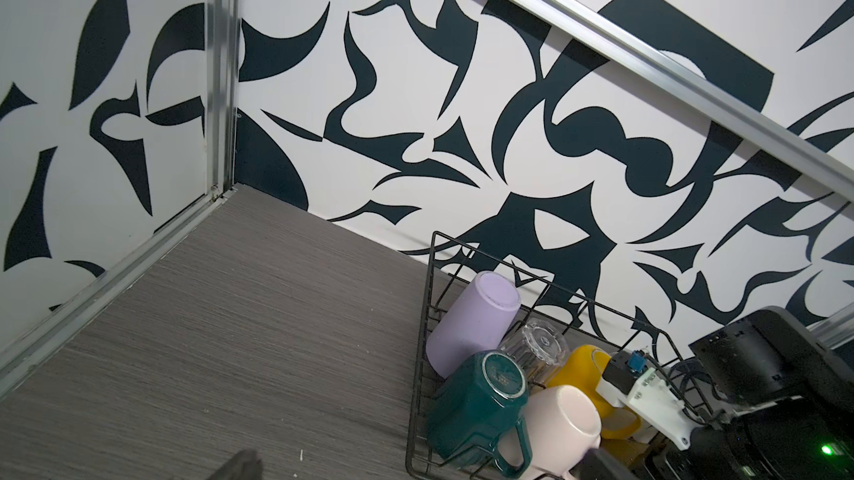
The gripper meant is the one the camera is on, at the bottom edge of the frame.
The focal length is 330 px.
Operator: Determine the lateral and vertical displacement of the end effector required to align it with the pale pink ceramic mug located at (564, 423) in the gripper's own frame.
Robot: Right by 14.8 centimeters / down by 17.5 centimeters.
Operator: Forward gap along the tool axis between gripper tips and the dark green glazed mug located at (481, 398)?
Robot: 16.7 centimeters.
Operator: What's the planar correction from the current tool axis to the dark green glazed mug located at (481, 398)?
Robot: Right by 6.3 centimeters / down by 14.0 centimeters.
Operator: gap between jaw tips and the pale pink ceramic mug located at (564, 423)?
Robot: 28.6 centimeters.
